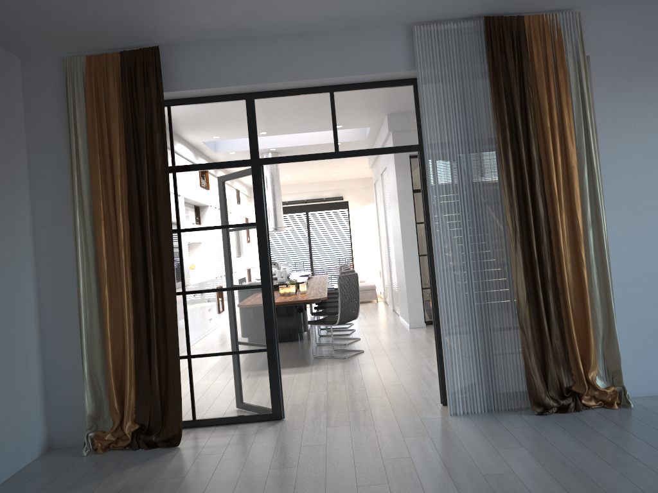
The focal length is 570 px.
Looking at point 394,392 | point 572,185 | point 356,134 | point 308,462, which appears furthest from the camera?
point 394,392

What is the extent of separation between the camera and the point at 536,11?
14.7 feet

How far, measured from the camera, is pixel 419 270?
9029 mm

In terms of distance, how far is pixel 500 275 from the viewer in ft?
14.4

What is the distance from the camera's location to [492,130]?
4.43 meters

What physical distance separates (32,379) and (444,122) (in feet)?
12.1

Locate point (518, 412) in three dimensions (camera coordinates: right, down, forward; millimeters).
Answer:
(1431, 1369, 4309)

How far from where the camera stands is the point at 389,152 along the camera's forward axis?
4694 millimetres

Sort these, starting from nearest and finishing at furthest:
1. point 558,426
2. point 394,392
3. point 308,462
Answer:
point 308,462, point 558,426, point 394,392

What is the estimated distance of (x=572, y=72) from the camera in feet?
14.6

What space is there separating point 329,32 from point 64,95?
2.16 metres

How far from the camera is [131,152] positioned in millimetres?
4388

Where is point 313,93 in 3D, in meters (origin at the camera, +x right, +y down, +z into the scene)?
(-0.13, -1.14, 4.71)

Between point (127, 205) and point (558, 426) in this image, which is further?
point (127, 205)

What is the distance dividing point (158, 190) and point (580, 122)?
329 centimetres

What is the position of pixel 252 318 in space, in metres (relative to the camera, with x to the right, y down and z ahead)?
(-0.62, 0.72, 4.67)

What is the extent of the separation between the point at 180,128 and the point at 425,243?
17.2 feet

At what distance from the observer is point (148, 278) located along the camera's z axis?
431 centimetres

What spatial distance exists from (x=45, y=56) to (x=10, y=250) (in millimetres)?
1564

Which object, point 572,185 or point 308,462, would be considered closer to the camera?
point 308,462

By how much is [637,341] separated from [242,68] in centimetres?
376

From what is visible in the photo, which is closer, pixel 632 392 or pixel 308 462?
pixel 308 462

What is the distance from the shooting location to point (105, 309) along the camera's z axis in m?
4.31
